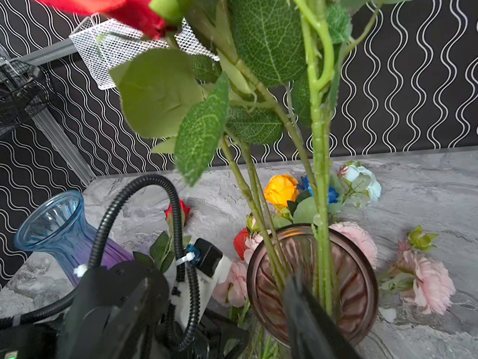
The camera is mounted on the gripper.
If the gripper swept sideways toward the pink bloom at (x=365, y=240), which of its sides, right or left, would the gripper reach first, as seen from the camera?
left
Which side of the brown vase do I put my fingers on to slide it closer to the gripper, left or right, in the camera view?
right
If the image is split into two equal columns numbered 0 and 1 from the right, which holds the brown vase, column 0 or column 1?
column 0
Facing the same way as the lens, would the pink bloom be off to your left or right?
right
